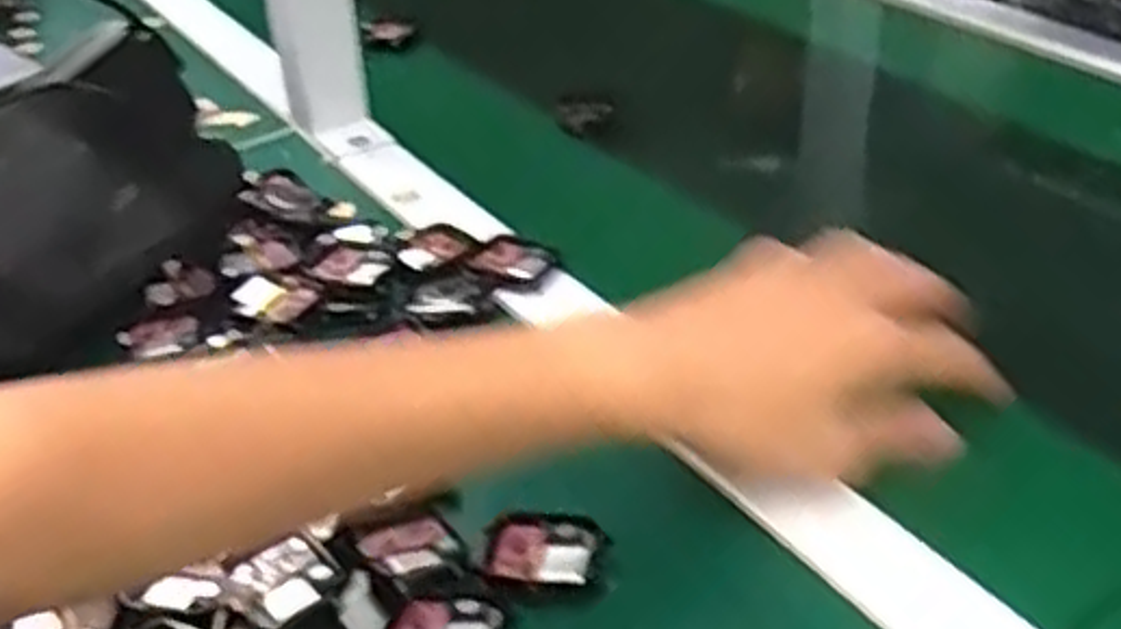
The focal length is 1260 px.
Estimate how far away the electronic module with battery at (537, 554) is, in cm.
47.0
